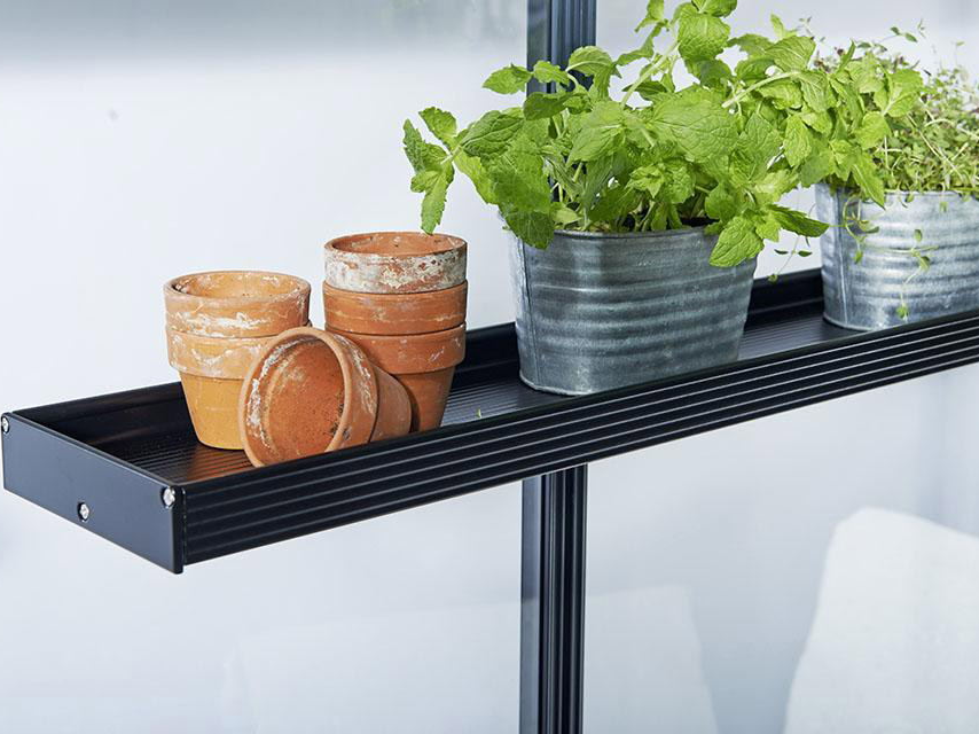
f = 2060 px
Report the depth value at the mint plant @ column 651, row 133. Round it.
116 cm
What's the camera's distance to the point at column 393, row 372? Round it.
115 cm
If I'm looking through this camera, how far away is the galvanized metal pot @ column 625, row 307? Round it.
120 cm
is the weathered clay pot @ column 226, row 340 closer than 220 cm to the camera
Yep
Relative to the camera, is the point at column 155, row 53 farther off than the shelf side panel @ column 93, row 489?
Yep
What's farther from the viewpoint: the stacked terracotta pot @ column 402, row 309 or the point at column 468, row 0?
The point at column 468, row 0
